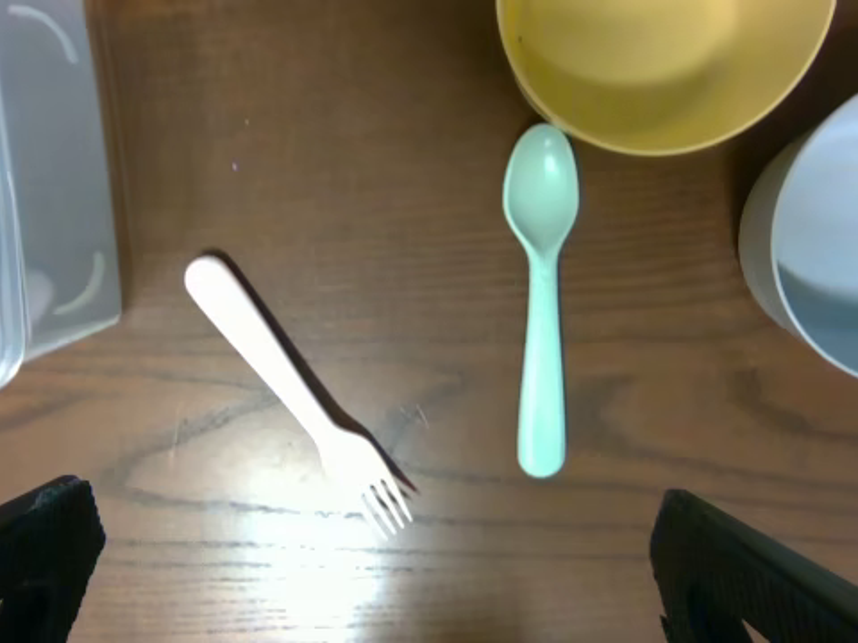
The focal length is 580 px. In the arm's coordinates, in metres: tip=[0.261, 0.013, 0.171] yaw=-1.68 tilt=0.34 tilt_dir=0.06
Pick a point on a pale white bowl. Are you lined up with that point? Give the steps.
Pale white bowl: at (855, 234)
Going straight down, the gripper lands at: (391, 357)
Error right in the image ≈ 0.206 m
Error up in the image ≈ 0.059 m
Image right, in the arm's axes = (cos(yaw), sin(yaw)) = (cos(-1.68), sin(-1.68)) = (-0.109, -0.994)
Image up, in the arm's axes = (-sin(yaw), cos(yaw)) = (0.994, -0.109)
Move = error right * image right + error up * image up = 0.206 * (-0.109, -0.994) + 0.059 * (0.994, -0.109) = (0.036, -0.211) m
New position = tip + move = (0.261, 0.013) + (0.036, -0.211) = (0.297, -0.198) m
Distance to move = sqrt(0.036^2 + (-0.211)^2) = 0.214 m
Lined up (within 0.02 m)? 0.214 >= 0.02, so no
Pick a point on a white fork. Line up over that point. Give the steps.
White fork: at (292, 383)
Going straight down, the gripper lands at: (391, 357)
Error right in the image ≈ -0.047 m
Error up in the image ≈ -0.012 m
Image right, in the arm's axes = (cos(yaw), sin(yaw)) = (cos(-1.68), sin(-1.68)) = (-0.109, -0.994)
Image up, in the arm's axes = (-sin(yaw), cos(yaw)) = (0.994, -0.109)
Move = error right * image right + error up * image up = -0.047 * (-0.109, -0.994) + (-0.012) * (0.994, -0.109) = (-0.007, 0.048) m
New position = tip + move = (0.261, 0.013) + (-0.007, 0.048) = (0.254, 0.061) m
Distance to move = sqrt((-0.007)^2 + 0.048^2) = 0.049 m
Lined up already (within 0.02 m)? 0.049 >= 0.02, so no
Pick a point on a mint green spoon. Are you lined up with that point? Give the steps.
Mint green spoon: at (542, 295)
Going straight down, the gripper lands at: (391, 357)
Error right in the image ≈ 0.068 m
Error up in the image ≈ 0.031 m
Image right, in the arm's axes = (cos(yaw), sin(yaw)) = (cos(-1.68), sin(-1.68)) = (-0.109, -0.994)
Image up, in the arm's axes = (-sin(yaw), cos(yaw)) = (0.994, -0.109)
Move = error right * image right + error up * image up = 0.068 * (-0.109, -0.994) + 0.031 * (0.994, -0.109) = (0.023, -0.071) m
New position = tip + move = (0.261, 0.013) + (0.023, -0.071) = (0.284, -0.058) m
Distance to move = sqrt(0.023^2 + (-0.071)^2) = 0.075 m
Lined up (within 0.02 m)? 0.075 >= 0.02, so no
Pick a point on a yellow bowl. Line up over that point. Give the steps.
Yellow bowl: at (658, 63)
Going straight down, the gripper lands at: (391, 357)
Error right in the image ≈ 0.116 m
Error up in the image ≈ 0.133 m
Image right, in the arm's axes = (cos(yaw), sin(yaw)) = (cos(-1.68), sin(-1.68)) = (-0.109, -0.994)
Image up, in the arm's axes = (-sin(yaw), cos(yaw)) = (0.994, -0.109)
Move = error right * image right + error up * image up = 0.116 * (-0.109, -0.994) + 0.133 * (0.994, -0.109) = (0.120, -0.130) m
New position = tip + move = (0.261, 0.013) + (0.120, -0.130) = (0.381, -0.117) m
Distance to move = sqrt(0.120^2 + (-0.130)^2) = 0.177 m
Lined up already (within 0.02 m)? 0.177 >= 0.02, so no
